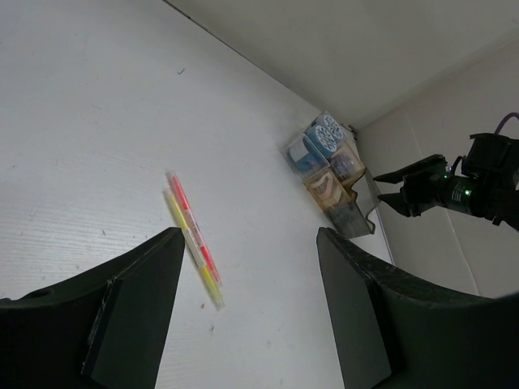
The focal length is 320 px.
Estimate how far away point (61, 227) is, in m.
0.277
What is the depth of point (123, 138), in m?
0.361
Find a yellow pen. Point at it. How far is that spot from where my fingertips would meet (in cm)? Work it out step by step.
Where the fingertips would meet: at (249, 233), depth ≈ 14.9 cm
Yellow pen: at (172, 202), depth ≈ 37.2 cm
Ahead = object depth - fingertip depth = 37.2 - 14.9 = 22.3 cm
Right of the fingertips ≈ -9.9 cm
Down from the fingertips ≈ -1.3 cm
Straight-line distance = √(ahead² + right² + down²) = √(22.3² + (-9.9)² + (-1.3)²) = 24.4 cm
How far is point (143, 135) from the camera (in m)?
0.381
